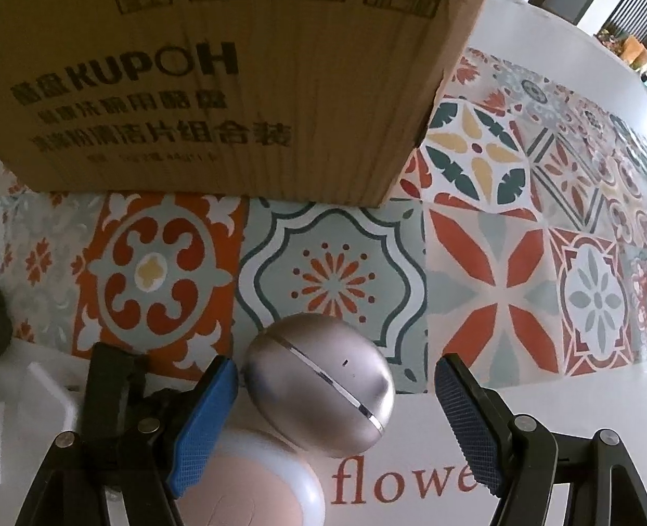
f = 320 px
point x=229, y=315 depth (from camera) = 14.1 centimeters
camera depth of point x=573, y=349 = 14.6 centimeters
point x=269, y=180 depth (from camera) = 13.7 centimeters
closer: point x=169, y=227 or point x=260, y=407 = point x=260, y=407
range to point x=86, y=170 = 12.3 centimeters
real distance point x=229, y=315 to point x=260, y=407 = 4.7 centimeters
